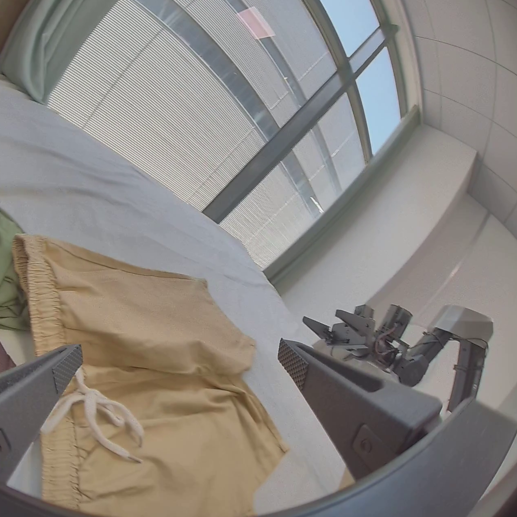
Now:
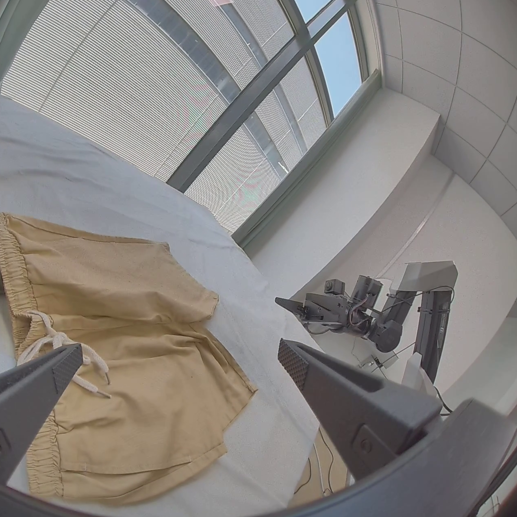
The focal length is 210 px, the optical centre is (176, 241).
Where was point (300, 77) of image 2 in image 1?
[338, 112]
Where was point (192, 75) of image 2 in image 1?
[234, 107]
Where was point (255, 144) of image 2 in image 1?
[288, 179]
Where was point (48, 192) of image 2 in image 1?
[87, 215]
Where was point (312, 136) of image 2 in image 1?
[347, 172]
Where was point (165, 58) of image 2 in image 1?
[209, 88]
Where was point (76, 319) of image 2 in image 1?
[111, 372]
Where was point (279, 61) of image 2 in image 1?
[321, 96]
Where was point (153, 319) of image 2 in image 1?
[193, 371]
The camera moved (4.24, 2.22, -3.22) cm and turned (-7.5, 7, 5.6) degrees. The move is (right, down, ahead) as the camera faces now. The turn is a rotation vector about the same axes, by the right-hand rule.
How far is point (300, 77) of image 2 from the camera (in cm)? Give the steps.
In image 1: (338, 112)
Lens distortion: too large to triangulate
Depth ≈ 132.8 cm
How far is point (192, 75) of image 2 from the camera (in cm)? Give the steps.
In image 1: (234, 107)
Lens distortion: too large to triangulate
Depth ≈ 107.9 cm
